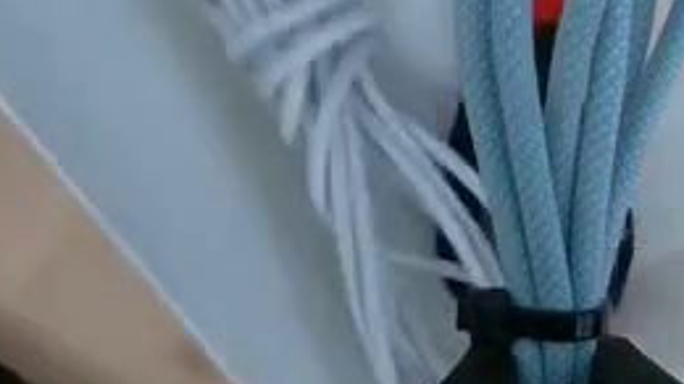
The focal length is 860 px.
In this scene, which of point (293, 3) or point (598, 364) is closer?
point (598, 364)

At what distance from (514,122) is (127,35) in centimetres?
14.7

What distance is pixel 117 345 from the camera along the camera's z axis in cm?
26.0

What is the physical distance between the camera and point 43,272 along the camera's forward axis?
0.831ft

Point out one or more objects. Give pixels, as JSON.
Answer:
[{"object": "white coiled cable", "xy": [298, 38]}, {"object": "short pale grey-blue braided cable", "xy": [559, 61]}]

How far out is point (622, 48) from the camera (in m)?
0.087

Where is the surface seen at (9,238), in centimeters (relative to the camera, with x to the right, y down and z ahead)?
(-9.0, 1.3, 25.0)

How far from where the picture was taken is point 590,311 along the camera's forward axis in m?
0.091

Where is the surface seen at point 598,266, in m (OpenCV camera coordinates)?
(0.029, 0.008, 0.091)

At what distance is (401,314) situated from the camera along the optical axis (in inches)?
8.24

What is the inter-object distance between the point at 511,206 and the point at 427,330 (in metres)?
0.127

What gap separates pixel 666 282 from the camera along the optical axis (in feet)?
0.735

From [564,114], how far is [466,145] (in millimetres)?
109

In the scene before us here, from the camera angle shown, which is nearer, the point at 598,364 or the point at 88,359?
the point at 598,364

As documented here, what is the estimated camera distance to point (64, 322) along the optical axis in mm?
259

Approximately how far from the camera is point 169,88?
21.4 centimetres
